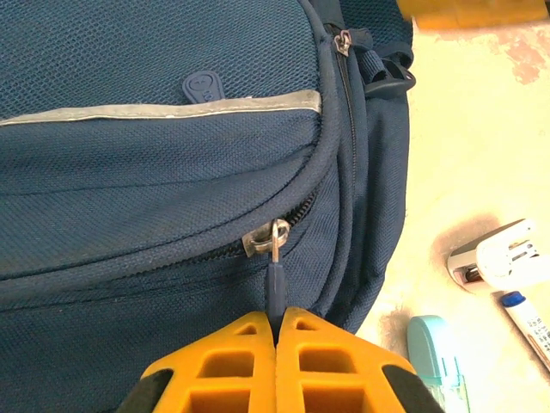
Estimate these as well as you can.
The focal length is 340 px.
From the lens, pixel (381, 101) is about 0.182 m away.
From the lens, pixel (163, 167) is about 0.097 m away.
In the comparison between pixel (407, 354) and pixel (233, 119), the closer to the camera is pixel (233, 119).
